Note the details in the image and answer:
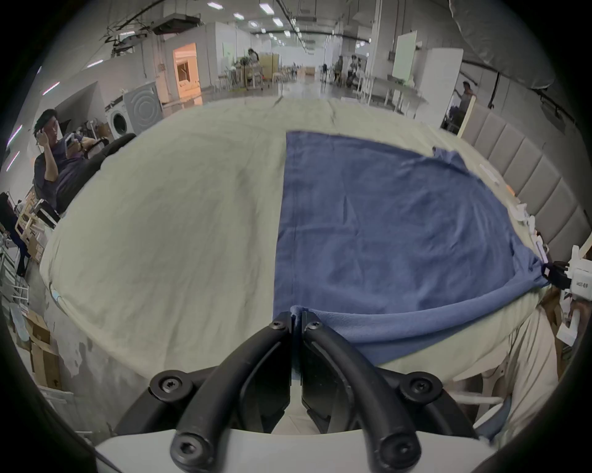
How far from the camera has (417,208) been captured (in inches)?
9.47

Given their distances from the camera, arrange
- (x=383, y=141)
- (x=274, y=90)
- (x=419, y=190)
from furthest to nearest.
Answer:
(x=274, y=90) > (x=383, y=141) > (x=419, y=190)

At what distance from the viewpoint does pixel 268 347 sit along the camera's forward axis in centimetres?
7.0

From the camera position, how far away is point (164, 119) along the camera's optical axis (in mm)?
635

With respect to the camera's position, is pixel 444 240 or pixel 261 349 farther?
pixel 444 240

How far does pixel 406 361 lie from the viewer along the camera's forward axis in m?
0.119

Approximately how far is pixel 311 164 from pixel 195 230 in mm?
212

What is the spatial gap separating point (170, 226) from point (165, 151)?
30.4 cm

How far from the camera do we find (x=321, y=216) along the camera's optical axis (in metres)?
0.216

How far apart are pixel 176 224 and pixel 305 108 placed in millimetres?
627

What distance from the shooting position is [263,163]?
28.4 centimetres

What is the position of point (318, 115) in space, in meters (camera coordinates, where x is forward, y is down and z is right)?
(0.499, -0.415, 0.075)

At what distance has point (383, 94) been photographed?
3505 millimetres

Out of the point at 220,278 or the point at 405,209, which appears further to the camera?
the point at 405,209

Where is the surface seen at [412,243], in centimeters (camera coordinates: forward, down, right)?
(19.9, 0.8, 15.3)

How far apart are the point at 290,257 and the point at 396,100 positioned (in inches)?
196.48

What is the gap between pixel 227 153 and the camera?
30.9 centimetres

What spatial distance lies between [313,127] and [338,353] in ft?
1.615

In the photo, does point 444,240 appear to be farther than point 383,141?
No

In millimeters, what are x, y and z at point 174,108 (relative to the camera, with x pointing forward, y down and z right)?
(3236, -3599, -3386)

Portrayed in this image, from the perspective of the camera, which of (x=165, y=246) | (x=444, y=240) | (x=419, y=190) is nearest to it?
(x=165, y=246)

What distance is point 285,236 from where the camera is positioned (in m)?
0.196

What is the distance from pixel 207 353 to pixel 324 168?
0.302 m
